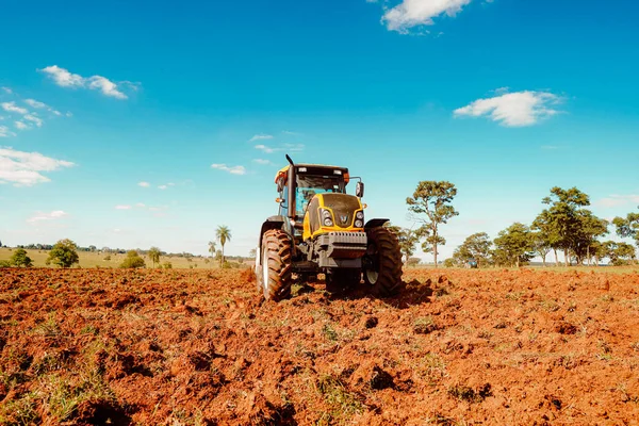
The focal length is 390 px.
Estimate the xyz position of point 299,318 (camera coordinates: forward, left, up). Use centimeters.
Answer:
(686, 34, -184)

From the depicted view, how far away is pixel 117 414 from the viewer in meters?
3.27

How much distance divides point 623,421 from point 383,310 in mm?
4519

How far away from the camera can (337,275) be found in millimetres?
9859

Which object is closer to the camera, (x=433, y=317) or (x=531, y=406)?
(x=531, y=406)

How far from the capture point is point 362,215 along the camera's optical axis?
8.30 metres

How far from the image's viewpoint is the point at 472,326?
645 cm

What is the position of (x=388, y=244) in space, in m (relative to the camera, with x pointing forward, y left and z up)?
(8.43, -1.47, -0.67)

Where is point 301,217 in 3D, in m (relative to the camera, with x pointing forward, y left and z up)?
(9.68, 0.43, -0.12)

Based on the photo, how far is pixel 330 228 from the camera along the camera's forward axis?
7930 millimetres

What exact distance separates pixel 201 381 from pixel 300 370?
1075 mm

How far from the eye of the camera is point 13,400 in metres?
3.35

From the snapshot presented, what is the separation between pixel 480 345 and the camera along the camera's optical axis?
531cm

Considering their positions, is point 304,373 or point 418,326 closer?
point 304,373

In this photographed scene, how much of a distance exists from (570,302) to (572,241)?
129ft

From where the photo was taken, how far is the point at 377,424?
318 cm

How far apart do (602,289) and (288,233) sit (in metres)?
7.77

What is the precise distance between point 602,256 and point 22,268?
6028 cm

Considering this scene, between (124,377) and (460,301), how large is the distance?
6.28 metres

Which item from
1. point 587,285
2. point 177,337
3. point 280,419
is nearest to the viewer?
point 280,419

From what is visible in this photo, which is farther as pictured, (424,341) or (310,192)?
(310,192)

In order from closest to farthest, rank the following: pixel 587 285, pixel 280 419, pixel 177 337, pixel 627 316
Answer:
1. pixel 280 419
2. pixel 177 337
3. pixel 627 316
4. pixel 587 285

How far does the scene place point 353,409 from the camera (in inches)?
134
